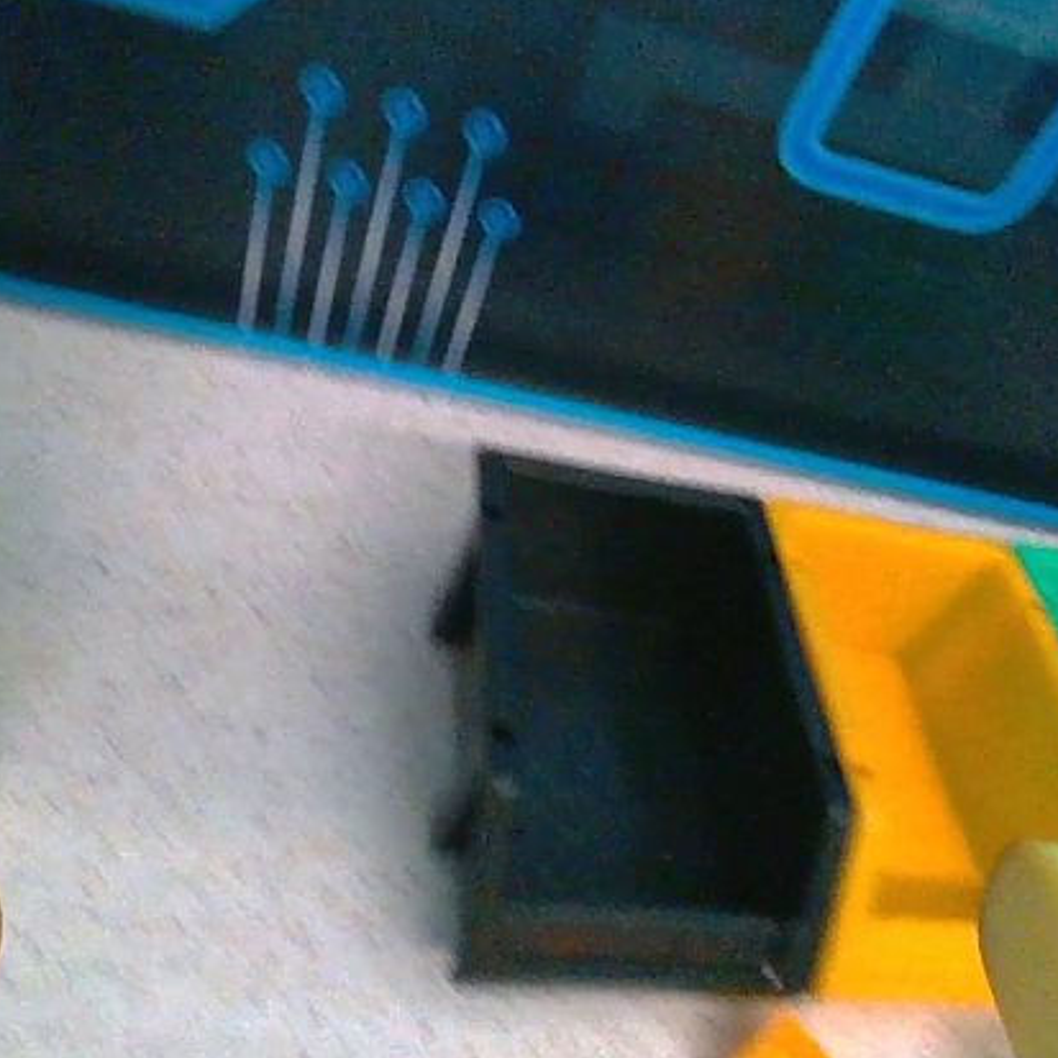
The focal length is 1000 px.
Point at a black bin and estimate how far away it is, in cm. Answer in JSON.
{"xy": [651, 810], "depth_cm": 37.9}
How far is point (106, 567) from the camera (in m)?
0.390
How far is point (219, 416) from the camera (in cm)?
46.0
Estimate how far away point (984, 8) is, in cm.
41.0
